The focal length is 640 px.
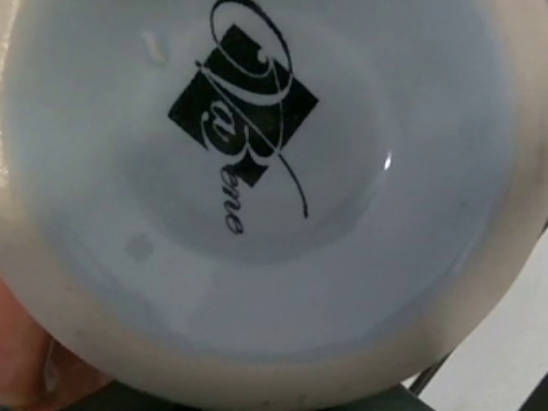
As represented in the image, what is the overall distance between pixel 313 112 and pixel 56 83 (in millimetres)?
28

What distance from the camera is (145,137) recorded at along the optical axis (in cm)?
7.5

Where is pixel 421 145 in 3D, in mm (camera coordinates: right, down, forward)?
(17, -7, 73)

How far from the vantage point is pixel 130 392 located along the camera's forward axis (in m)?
0.085

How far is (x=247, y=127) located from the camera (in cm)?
7.6

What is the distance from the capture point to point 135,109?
0.242 ft

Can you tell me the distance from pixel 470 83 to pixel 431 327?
0.091 ft

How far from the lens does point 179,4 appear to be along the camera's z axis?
0.070 meters

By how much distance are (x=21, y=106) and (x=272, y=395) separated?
4.2 centimetres

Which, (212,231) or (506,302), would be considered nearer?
(212,231)

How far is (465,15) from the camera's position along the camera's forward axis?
2.59 inches

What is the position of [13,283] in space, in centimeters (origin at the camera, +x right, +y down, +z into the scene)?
(-2.9, 0.9, 7.1)

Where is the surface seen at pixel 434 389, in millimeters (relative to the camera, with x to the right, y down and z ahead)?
(69, 79, 269)

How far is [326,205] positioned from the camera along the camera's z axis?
7.7cm

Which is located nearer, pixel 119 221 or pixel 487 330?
pixel 119 221

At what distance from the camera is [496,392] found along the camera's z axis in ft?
0.899

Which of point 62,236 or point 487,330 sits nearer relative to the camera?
point 62,236

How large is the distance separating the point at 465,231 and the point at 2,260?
5.1 centimetres

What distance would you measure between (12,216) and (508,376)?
0.832ft

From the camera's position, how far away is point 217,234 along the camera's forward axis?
0.077 meters

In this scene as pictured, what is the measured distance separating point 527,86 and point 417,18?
14mm
